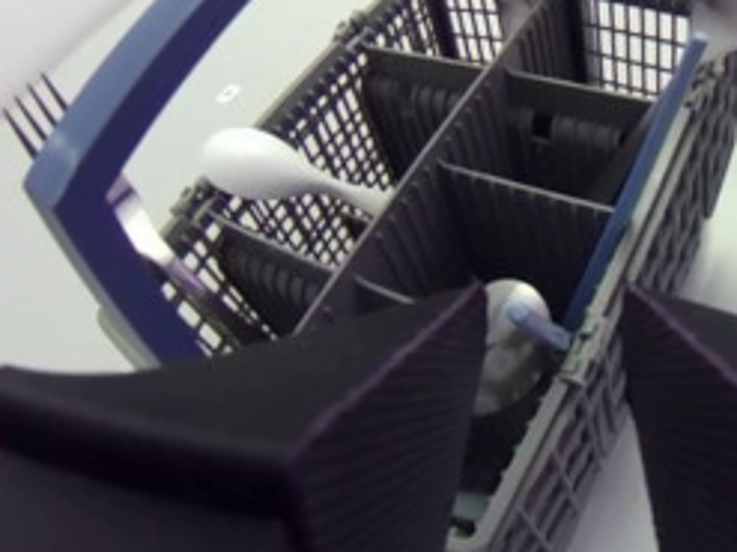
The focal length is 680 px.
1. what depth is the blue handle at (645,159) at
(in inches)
Maybe 7.3 in.
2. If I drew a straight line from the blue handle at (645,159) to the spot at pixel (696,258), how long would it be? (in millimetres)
128 mm
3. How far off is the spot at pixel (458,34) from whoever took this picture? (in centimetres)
I'd estimate 30.7 cm.
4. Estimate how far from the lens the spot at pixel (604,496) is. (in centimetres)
I'd estimate 24.8 cm.
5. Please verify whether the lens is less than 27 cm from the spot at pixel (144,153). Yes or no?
No
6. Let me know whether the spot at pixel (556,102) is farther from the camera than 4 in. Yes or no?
Yes
